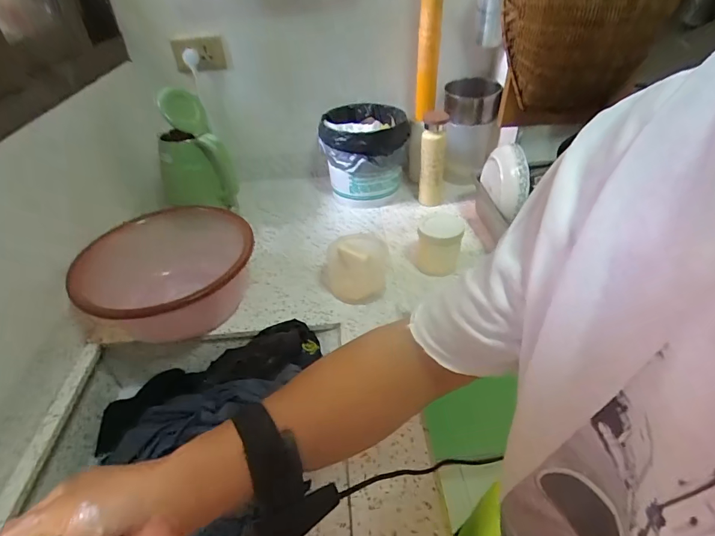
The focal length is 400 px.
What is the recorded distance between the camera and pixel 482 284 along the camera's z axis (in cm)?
30.7

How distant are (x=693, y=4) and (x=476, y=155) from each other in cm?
56.8

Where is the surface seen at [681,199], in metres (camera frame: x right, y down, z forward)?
(0.152, -0.032, 0.190)

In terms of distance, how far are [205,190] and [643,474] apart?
92.0cm

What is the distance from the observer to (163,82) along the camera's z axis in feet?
3.351

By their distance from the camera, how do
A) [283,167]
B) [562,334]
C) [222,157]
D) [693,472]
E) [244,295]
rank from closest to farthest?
[693,472]
[562,334]
[244,295]
[222,157]
[283,167]

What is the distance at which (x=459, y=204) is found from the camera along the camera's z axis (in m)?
1.035

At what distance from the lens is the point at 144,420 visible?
639 millimetres

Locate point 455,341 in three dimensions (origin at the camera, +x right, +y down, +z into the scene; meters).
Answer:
(0.074, 0.056, 0.306)

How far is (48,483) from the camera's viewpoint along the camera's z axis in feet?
1.956

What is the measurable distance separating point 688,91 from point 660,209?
2.29 inches

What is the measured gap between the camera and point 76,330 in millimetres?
694

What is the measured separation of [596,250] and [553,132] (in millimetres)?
895

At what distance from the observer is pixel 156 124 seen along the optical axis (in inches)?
32.10

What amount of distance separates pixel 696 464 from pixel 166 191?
957mm

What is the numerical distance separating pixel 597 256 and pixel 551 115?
79.5cm

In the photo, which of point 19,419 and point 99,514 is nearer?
point 99,514

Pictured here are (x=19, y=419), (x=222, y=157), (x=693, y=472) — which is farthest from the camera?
(x=222, y=157)

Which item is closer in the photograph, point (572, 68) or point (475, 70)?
point (572, 68)

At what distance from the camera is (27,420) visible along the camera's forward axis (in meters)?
0.583

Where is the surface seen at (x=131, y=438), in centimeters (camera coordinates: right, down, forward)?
(-35.0, 26.5, 62.6)

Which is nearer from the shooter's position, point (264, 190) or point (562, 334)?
point (562, 334)

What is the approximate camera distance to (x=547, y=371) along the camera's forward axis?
245mm
